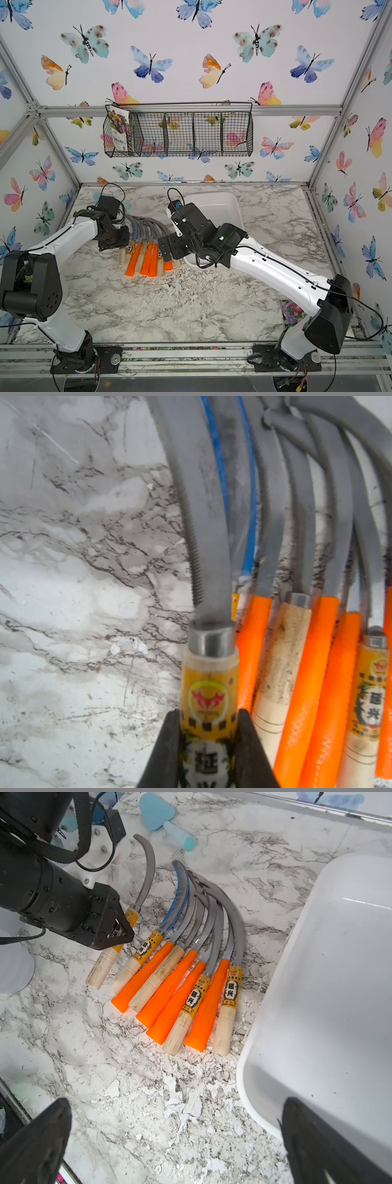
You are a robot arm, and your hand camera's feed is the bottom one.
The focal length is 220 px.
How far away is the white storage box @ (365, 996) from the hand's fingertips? About 0.340 m
